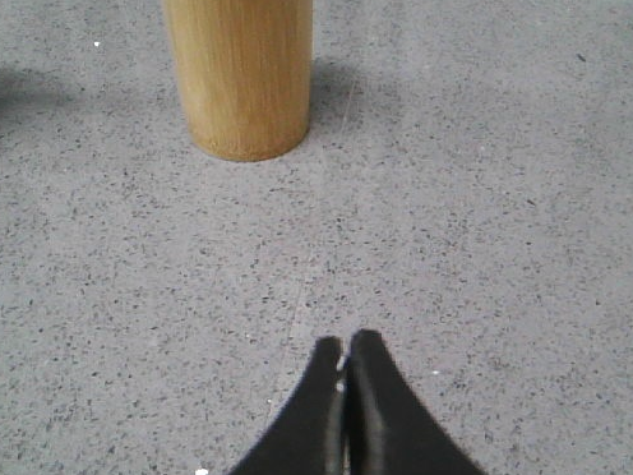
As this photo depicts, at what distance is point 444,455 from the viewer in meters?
0.076

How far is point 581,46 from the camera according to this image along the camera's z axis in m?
0.487

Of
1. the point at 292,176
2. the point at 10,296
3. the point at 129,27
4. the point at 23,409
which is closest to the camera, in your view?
the point at 23,409

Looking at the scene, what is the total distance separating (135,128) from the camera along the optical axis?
1.321 ft

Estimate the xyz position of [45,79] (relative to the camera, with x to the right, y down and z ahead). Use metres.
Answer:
(-0.183, -0.107, 0.434)

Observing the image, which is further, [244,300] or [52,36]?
[52,36]

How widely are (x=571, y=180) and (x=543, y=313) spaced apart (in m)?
0.107

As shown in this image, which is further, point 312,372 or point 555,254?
point 555,254

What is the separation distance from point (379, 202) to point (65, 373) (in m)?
0.186

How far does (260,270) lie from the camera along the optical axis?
0.332m

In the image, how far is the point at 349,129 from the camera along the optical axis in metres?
0.410

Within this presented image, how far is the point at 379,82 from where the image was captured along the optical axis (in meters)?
0.447

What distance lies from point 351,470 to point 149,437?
7.72 inches

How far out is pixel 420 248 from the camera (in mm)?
345

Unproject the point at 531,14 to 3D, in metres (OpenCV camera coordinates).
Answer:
(0.181, -0.187, 0.516)

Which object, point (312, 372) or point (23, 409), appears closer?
point (312, 372)

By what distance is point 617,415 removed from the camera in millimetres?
284

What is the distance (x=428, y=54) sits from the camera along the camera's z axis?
47.3 cm

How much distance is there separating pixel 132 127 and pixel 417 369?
236mm

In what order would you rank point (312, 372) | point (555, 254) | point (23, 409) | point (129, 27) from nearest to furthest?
point (312, 372) < point (23, 409) < point (555, 254) < point (129, 27)

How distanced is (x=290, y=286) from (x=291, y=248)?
0.082 feet

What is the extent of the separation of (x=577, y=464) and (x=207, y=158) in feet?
0.840

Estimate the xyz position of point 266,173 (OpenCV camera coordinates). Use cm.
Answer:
(-3.0, -3.9, 37.8)
